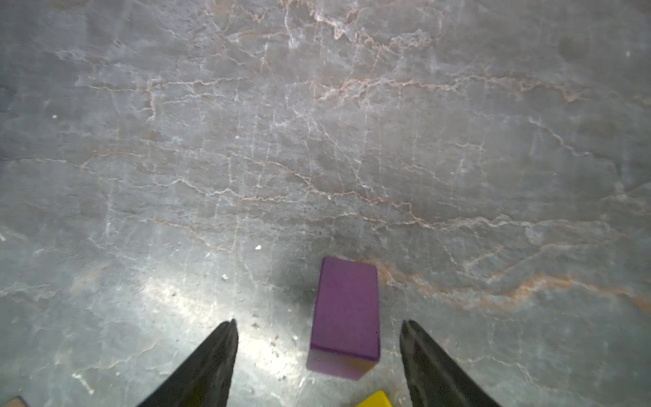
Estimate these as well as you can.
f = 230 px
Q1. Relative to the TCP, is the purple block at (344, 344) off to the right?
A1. Yep.

